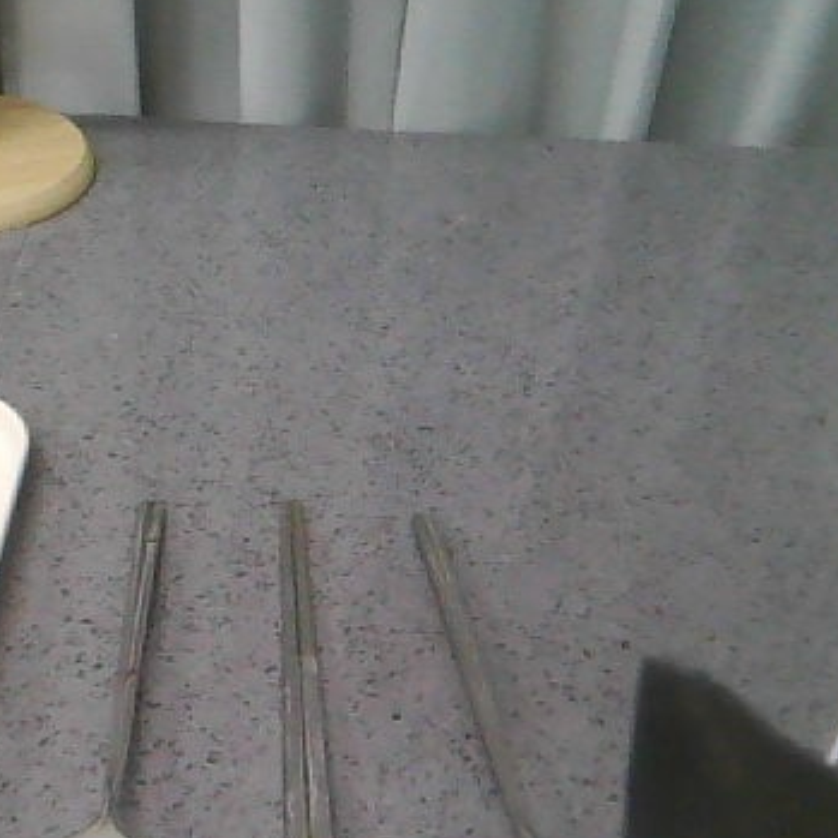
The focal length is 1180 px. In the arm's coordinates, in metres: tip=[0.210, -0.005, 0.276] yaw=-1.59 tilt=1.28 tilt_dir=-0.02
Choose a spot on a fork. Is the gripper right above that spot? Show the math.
Fork: at (106, 824)
Where the gripper would land: below the image
Error right in the image: about -0.040 m
Error up in the image: about 0.111 m
Image right, in the arm's axes = (cos(yaw), sin(yaw)) = (cos(-1.59), sin(-1.59)) = (-0.019, -1.000)
Image up, in the arm's axes = (-sin(yaw), cos(yaw)) = (1.000, -0.019)
Move = error right * image right + error up * image up = -0.040 * (-0.019, -1.000) + 0.111 * (1.000, -0.019) = (0.112, 0.038) m
Target = tip + move = (0.210, -0.005) + (0.112, 0.038) = (0.322, 0.033) m
Distance to move = sqrt(0.112^2 + 0.038^2) = 0.118 m
Lined up (within 0.02 m)? 0.118 >= 0.02, so no
